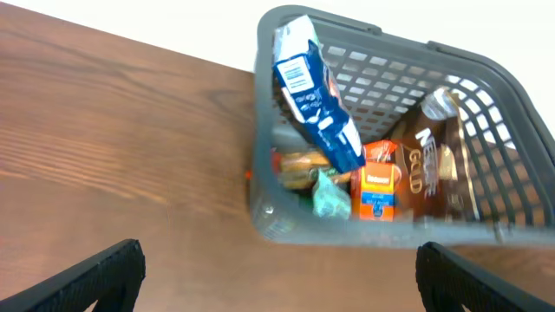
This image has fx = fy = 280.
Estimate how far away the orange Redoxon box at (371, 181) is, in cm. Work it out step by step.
Actual size ≈ 7.7 cm
Edges: (351, 181), (393, 182)
Apparent size = √((393 − 351)² + (182 − 181)²) = 42 px
Distance from the camera = focal length × actual size ÷ apparent size = 280 × 7.7 ÷ 42 = 51.3 cm
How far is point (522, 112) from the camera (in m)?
0.426
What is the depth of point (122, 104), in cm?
53.8
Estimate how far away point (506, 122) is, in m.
0.446
